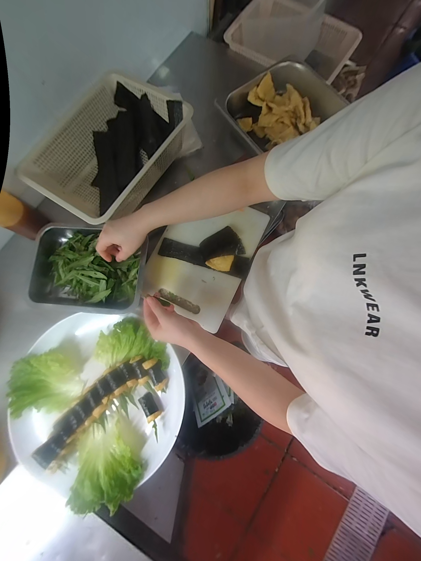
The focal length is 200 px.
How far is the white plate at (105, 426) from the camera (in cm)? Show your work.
Endpoints: (89, 313), (87, 514)
Actual span: about 40.6 cm
Span in pixels = sqrt((89 - 87)^2 + (514 - 313)^2) = 201 px
Distance from the camera = focal length * actual span / span in pixels = 200 * 40.6 / 201 = 40.4 cm
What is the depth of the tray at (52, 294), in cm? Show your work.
Endpoints: (34, 261), (143, 277)
Actual span: about 24.4 cm
Span in pixels = sqrt((143 - 34)^2 + (277 - 261)^2) = 110 px
Distance from the camera = focal length * actual span / span in pixels = 200 * 24.4 / 110 = 44.4 cm
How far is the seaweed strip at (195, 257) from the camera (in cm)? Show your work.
Endpoints: (161, 244), (248, 269)
Actual span: about 21.5 cm
Span in pixels = sqrt((248 - 161)^2 + (269 - 244)^2) = 91 px
Distance from the camera = focal length * actual span / span in pixels = 200 * 21.5 / 91 = 47.3 cm
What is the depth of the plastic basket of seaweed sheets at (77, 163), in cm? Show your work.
Endpoints: (156, 86), (61, 206)
Actual span: about 35.8 cm
Span in pixels = sqrt((156 - 61)^2 + (206 - 86)^2) = 153 px
Distance from the camera = focal length * actual span / span in pixels = 200 * 35.8 / 153 = 46.8 cm
